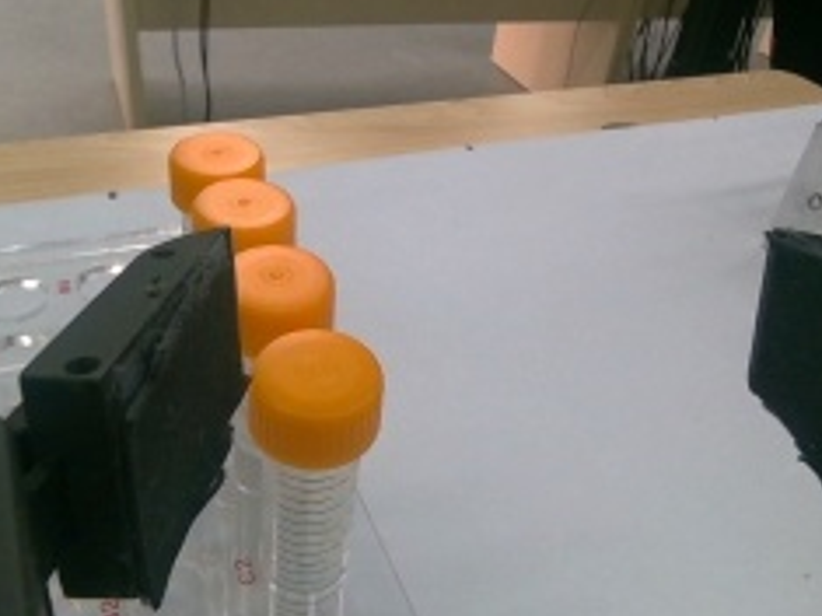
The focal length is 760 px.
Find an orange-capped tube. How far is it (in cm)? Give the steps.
Location: (246, 204)
Edge pixels: (190, 215), (295, 215)
Size in the image = 295 - 190 = 105 px
Actual size ≈ 2.1 cm
Depth = focal length · actual size / size in the image = 760 · 2.1 / 105 = 15.2 cm
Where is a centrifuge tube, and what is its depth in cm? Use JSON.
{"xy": [320, 376], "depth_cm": 11.7}
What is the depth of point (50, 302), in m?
0.199
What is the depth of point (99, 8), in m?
2.479
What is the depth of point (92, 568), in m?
0.070
